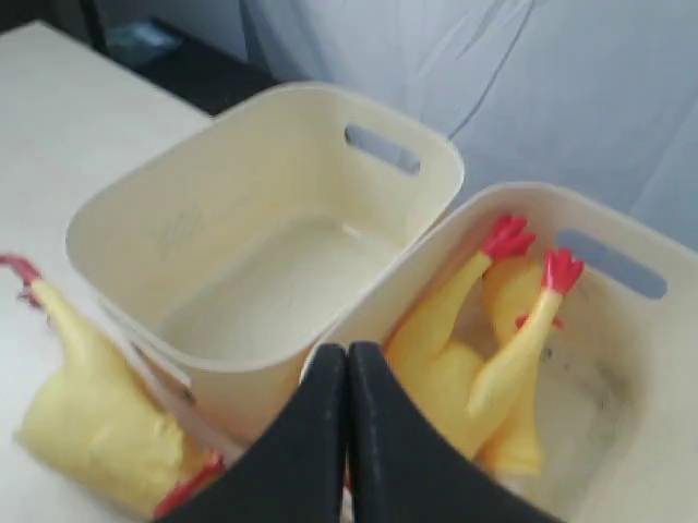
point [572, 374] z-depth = 423 mm
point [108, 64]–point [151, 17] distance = 557 mm
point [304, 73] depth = 769 mm
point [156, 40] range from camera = 1094 mm
